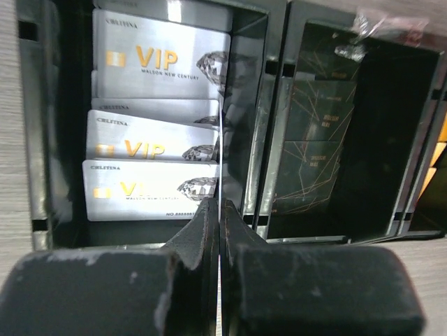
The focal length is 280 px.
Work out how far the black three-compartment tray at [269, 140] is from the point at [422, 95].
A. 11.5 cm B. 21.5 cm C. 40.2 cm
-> A
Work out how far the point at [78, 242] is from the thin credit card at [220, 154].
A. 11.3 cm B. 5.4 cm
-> A
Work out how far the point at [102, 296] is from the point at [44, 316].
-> 0.6 cm.
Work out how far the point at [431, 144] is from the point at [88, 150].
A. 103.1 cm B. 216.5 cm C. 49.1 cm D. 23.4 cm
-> D
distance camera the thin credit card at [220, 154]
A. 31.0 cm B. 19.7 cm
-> B
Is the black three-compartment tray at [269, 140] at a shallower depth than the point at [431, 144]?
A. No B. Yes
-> B
